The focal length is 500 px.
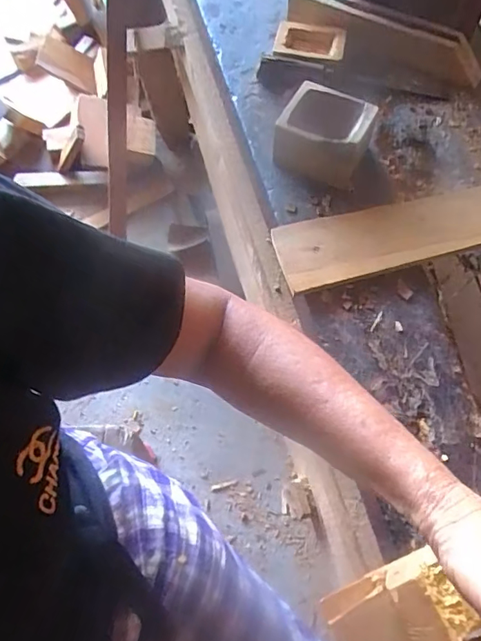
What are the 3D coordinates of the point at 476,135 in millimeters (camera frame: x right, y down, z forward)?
(314, -245, 666)

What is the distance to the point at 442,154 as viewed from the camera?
66.0 cm

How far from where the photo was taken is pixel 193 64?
84.7 cm

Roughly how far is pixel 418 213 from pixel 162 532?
44.5 centimetres

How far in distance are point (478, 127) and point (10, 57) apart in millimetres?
1765

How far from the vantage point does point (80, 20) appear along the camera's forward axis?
1.845m

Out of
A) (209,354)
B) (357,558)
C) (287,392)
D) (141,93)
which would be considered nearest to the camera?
(287,392)

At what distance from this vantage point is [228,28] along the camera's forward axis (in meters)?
0.790

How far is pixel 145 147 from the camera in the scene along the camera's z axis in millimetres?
1510

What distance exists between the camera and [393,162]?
0.662 m

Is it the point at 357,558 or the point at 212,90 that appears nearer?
the point at 357,558

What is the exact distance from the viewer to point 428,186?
0.660 metres

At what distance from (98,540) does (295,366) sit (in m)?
0.210

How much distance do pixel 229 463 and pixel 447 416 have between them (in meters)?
0.720

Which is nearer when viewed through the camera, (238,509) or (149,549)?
(149,549)

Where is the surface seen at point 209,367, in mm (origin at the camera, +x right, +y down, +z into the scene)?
(-23, 36, 383)

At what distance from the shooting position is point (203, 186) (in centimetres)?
150.7

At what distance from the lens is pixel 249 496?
1107 millimetres

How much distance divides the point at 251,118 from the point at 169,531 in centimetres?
52.5

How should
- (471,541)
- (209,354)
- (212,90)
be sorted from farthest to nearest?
(212,90), (209,354), (471,541)

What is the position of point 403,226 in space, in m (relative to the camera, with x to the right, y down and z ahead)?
(0.188, -0.109, 0.577)

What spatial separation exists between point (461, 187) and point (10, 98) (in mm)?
1727

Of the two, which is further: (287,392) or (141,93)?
(141,93)
